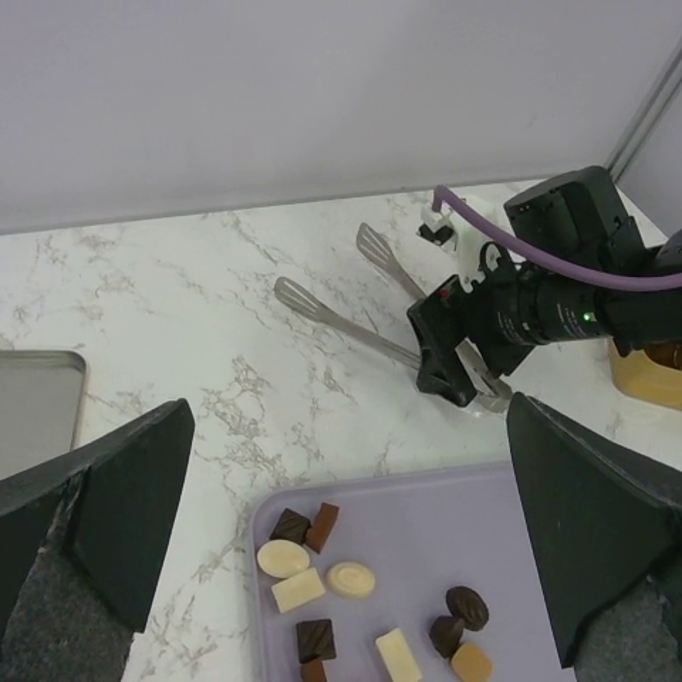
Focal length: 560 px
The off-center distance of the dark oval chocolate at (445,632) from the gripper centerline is 2.8 inches to the right.
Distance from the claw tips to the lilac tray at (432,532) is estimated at 14.3 inches.
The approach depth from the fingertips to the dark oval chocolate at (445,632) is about 0.6 inches.
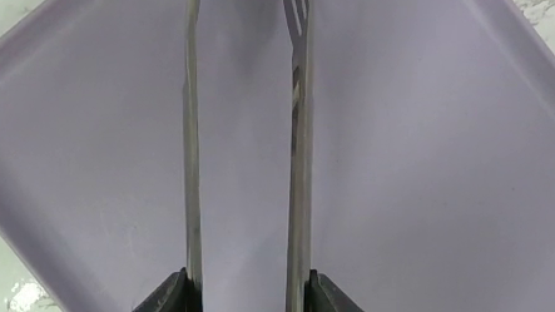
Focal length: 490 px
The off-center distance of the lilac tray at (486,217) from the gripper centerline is 4.0 inches to the right.
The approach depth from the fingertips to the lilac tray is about 2.1 inches.
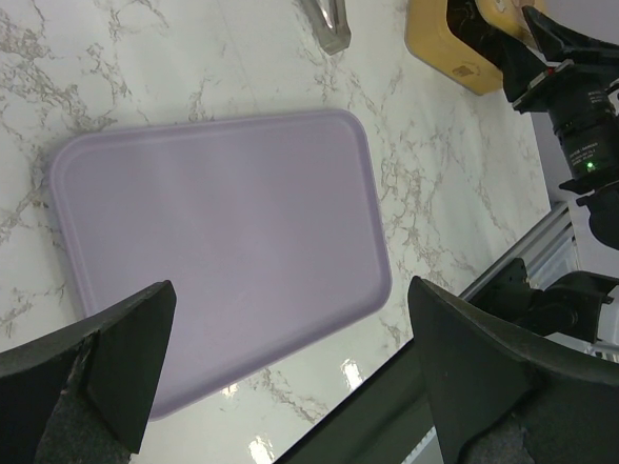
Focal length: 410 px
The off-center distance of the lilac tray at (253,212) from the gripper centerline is 1.4 inches to the left.
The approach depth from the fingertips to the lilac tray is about 7.0 inches.
